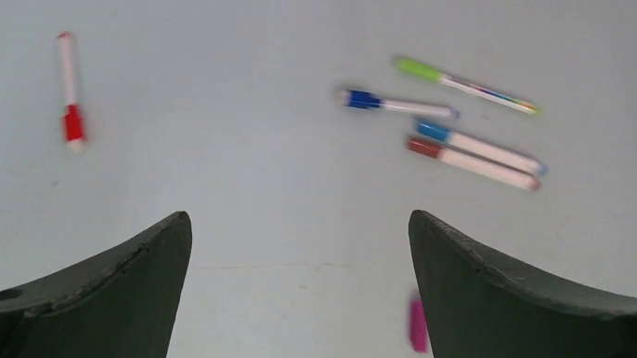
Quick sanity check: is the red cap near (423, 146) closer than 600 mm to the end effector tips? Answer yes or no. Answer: yes
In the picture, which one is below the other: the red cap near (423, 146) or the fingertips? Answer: the fingertips
